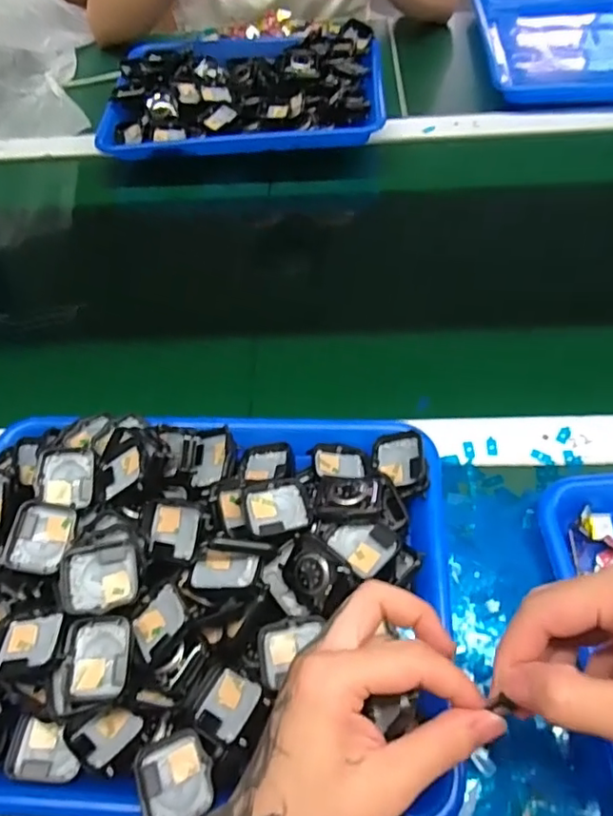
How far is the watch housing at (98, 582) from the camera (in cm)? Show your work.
Edge pixels: (59, 578), (138, 578)
Actual span ≈ 4.7 cm
Span in pixels = 138 - 59 = 79 px
Focal length ≈ 570 px
Distance = focal length * actual span / span in pixels = 570 * 4.7 / 79 = 33.9 cm
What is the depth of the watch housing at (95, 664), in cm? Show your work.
Edge pixels: (99, 620), (99, 701)
Actual span ≈ 4.6 cm
Span in pixels = 701 - 620 = 81 px
Distance = focal length * actual span / span in pixels = 570 * 4.6 / 81 = 32.4 cm
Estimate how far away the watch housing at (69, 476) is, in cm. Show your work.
Edge pixels: (73, 450), (73, 508)
Actual span ≈ 4.0 cm
Span in pixels = 508 - 450 = 58 px
Distance = focal length * actual span / span in pixels = 570 * 4.0 / 58 = 39.3 cm
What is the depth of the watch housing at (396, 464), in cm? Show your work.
Edge pixels: (404, 431), (404, 498)
Actual span ≈ 4.7 cm
Span in pixels = 498 - 431 = 67 px
Distance = focal length * actual span / span in pixels = 570 * 4.7 / 67 = 40.0 cm
